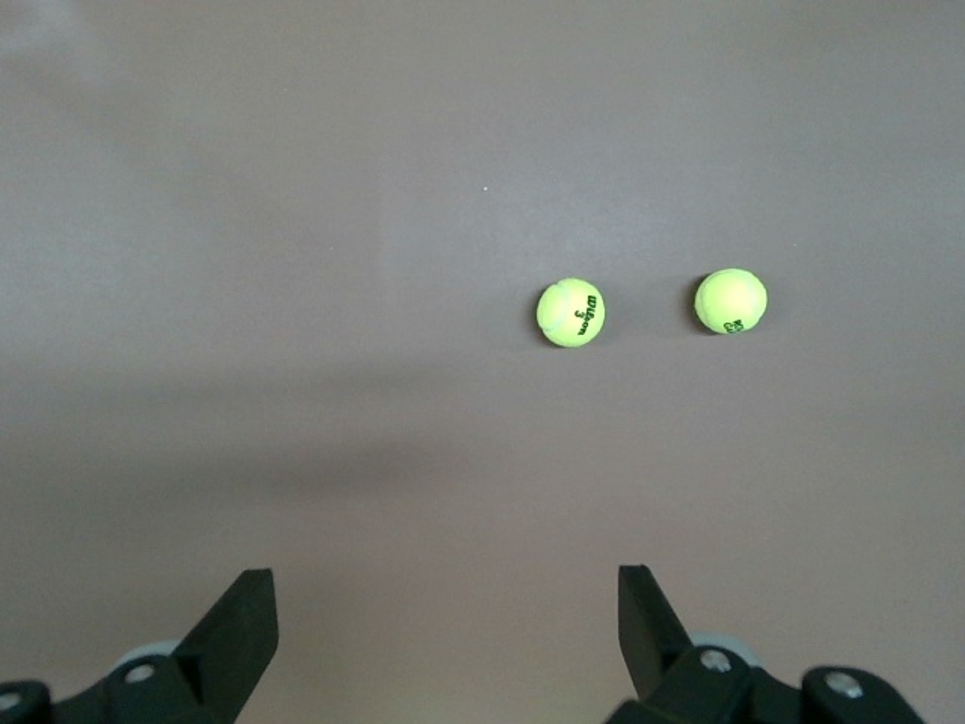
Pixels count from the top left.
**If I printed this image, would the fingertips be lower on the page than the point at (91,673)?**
No.

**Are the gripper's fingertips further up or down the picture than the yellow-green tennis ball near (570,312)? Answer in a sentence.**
The gripper's fingertips are further down in the picture.

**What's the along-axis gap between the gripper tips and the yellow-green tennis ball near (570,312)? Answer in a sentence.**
Depth-wise, along the approach, the yellow-green tennis ball near (570,312) lies in front of the fingers by 41.9 cm.

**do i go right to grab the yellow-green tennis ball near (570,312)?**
yes

